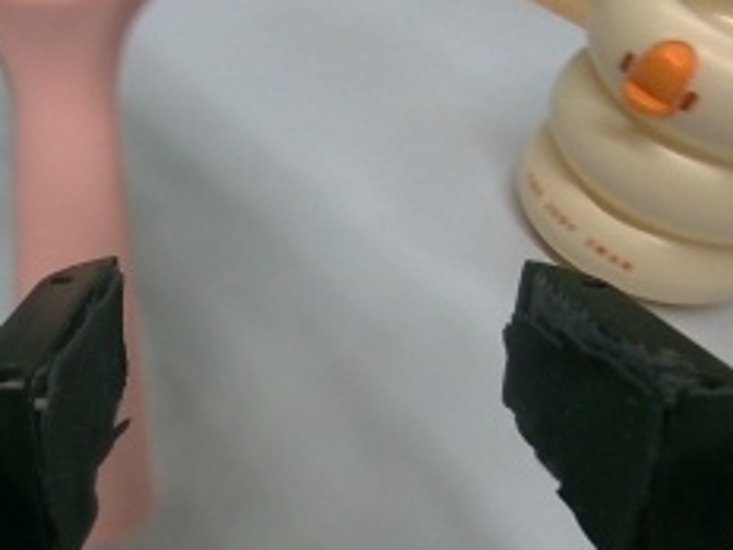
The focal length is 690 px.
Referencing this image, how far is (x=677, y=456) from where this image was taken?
76 mm

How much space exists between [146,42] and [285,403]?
215mm

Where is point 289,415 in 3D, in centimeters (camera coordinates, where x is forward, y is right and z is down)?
(21.2, -2.4, 4.4)

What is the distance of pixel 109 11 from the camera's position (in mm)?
118

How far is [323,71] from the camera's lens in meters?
0.347

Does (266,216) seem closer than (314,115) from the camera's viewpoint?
Yes

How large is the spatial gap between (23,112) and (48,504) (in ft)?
0.275

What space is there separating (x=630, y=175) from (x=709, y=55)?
0.043 meters

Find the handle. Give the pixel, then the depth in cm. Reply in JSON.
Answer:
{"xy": [67, 134], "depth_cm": 12.2}

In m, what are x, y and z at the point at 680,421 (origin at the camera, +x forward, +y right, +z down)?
(0.075, 0.031, 0.015)

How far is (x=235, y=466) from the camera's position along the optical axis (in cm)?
19.7

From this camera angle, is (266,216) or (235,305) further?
(266,216)

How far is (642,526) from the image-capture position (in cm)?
7.9

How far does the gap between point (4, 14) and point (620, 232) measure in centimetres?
21.4

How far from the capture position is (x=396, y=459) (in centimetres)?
21.2

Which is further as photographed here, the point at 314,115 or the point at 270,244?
the point at 314,115

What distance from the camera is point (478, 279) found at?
271mm

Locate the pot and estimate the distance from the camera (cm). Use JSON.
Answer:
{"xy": [718, 118], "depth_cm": 22.1}

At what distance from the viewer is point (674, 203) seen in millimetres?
243
